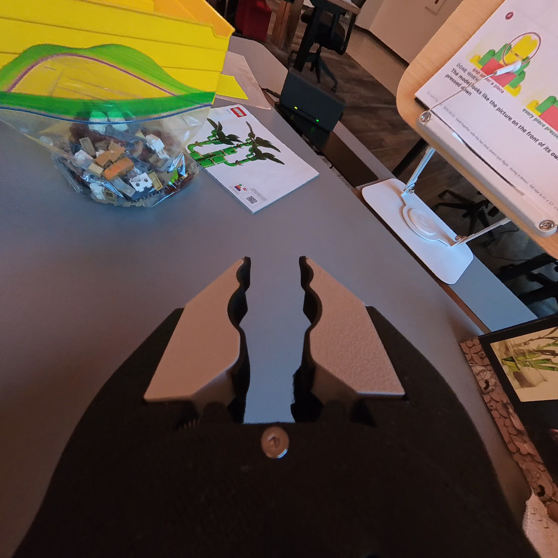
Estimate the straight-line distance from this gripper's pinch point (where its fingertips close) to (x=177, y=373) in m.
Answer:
0.10

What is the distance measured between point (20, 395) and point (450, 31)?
0.55 meters

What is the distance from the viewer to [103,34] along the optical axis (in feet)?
0.81

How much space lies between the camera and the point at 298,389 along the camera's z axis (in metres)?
0.21

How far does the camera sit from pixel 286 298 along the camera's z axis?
0.26 meters

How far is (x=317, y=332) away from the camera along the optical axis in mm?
82

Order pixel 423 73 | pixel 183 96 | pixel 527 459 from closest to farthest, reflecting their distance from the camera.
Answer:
pixel 183 96 < pixel 527 459 < pixel 423 73

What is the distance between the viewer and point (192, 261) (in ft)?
0.78

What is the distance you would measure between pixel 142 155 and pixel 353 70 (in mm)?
4774

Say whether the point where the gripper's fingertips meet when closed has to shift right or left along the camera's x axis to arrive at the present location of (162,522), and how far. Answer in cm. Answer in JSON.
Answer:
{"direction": "left", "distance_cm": 1.8}

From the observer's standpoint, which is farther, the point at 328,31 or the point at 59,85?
the point at 328,31

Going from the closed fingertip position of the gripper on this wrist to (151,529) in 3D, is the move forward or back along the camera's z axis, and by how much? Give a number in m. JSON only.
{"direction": "back", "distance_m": 0.114}

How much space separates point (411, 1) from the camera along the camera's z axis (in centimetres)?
478.3

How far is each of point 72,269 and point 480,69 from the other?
484 millimetres

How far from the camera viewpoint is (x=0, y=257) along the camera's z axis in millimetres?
180

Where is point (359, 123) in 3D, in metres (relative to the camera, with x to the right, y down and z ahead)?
(0.894, -1.734, 2.603)

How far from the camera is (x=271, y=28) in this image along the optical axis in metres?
3.10

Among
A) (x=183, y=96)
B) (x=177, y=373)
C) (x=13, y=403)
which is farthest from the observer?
(x=183, y=96)

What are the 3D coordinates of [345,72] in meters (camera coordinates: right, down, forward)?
(0.985, -3.036, 3.442)

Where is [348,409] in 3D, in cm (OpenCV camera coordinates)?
(1.9, 3.7, 6.5)

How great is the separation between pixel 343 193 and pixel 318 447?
414mm

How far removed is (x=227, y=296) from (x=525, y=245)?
356.1 cm

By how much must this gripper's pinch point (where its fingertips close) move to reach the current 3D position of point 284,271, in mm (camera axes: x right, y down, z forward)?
(8, 4, 122)

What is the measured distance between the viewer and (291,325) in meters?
0.24

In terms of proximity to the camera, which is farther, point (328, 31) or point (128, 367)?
point (328, 31)

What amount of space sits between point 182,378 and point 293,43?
4469 millimetres

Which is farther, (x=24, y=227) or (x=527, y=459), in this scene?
(x=527, y=459)
